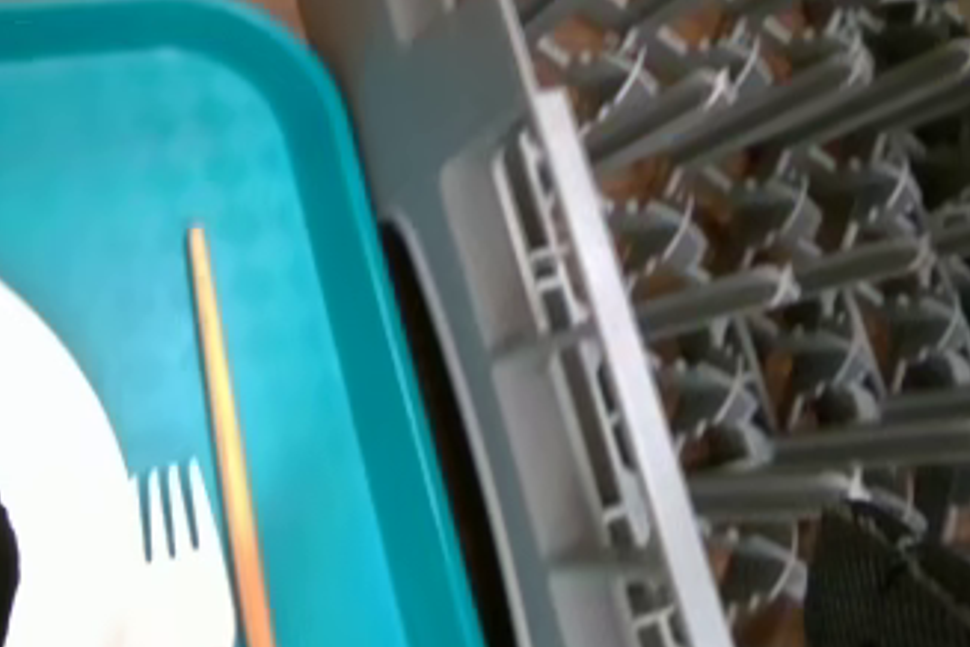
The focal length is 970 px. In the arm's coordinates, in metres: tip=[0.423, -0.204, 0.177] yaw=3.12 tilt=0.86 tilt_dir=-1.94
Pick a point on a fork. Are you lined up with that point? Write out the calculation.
Fork: pixel (185, 618)
Where the gripper would land if lowered straight down: (153, 532)
Error right in the image: about 0.009 m
Error up in the image: about -0.020 m
Image right, in the arm's axes = (cos(yaw), sin(yaw)) = (cos(3.12), sin(3.12)) = (-1.000, 0.022)
Image up, in the arm's axes = (-sin(yaw), cos(yaw)) = (-0.022, -1.000)
Move = error right * image right + error up * image up = 0.009 * (-1.000, 0.022) + (-0.020) * (-0.022, -1.000) = (-0.009, 0.020) m
New position = tip + move = (0.423, -0.204) + (-0.009, 0.020) = (0.414, -0.184) m
Distance to move = sqrt((-0.009)^2 + 0.020^2) = 0.022 m
Lined up (within 0.02 m)? 0.022 >= 0.02, so no
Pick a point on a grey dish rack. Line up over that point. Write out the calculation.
Grey dish rack: pixel (740, 387)
Where the gripper would land if lowered straight down: (153, 532)
Error right in the image: about 0.168 m
Error up in the image: about 0.045 m
Image right, in the arm's axes = (cos(yaw), sin(yaw)) = (cos(3.12), sin(3.12)) = (-1.000, 0.022)
Image up, in the arm's axes = (-sin(yaw), cos(yaw)) = (-0.022, -1.000)
Move = error right * image right + error up * image up = 0.168 * (-1.000, 0.022) + 0.045 * (-0.022, -1.000) = (-0.169, -0.041) m
New position = tip + move = (0.423, -0.204) + (-0.169, -0.041) = (0.254, -0.245) m
Distance to move = sqrt((-0.169)^2 + (-0.041)^2) = 0.174 m
Lined up before moving (within 0.02 m)? 0.174 >= 0.02, so no
